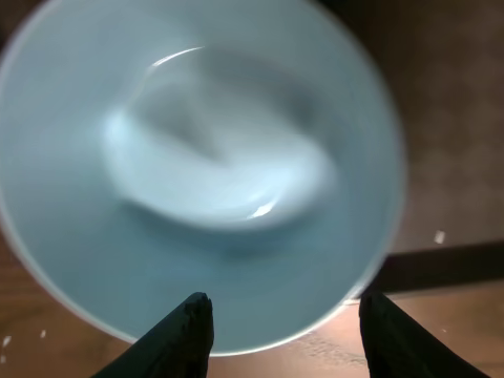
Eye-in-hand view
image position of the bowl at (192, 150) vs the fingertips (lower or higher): Higher.
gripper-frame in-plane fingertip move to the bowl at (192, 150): 37 millimeters left and 25 millimeters up.
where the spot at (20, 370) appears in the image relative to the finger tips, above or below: Below.
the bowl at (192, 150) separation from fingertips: 77 millimeters.
